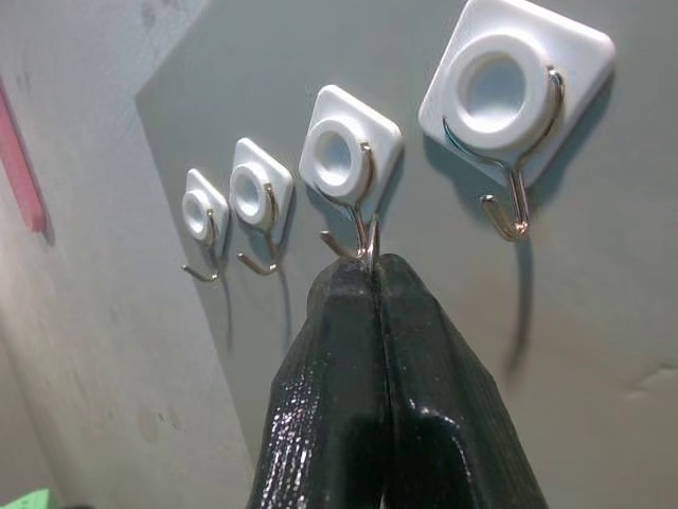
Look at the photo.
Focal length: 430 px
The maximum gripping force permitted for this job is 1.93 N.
Please compute the straight-line distance between the hooks at (518, 198) and the surface at (425, 152). I need it in mm. A rough figure will do.
35 mm
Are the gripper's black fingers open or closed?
Closed at the tips
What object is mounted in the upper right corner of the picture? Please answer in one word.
Hook
Report the depth value at the surface at (396, 421). I need it in mm. A rough figure will do.
60 mm
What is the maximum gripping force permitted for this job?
The maximum permitted gripping force is 1.93 N.
For the surface at (433, 103) and the surface at (232, 306), which is farther from the camera?
The surface at (232, 306)
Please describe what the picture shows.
A gripper with black fingers is positioned in front of a row of four metal hooks on white mounts attached to a grey surface.
how far is the surface at (232, 306) from the surface at (203, 374) in real life
I need it in mm. A rough figure will do.
101 mm
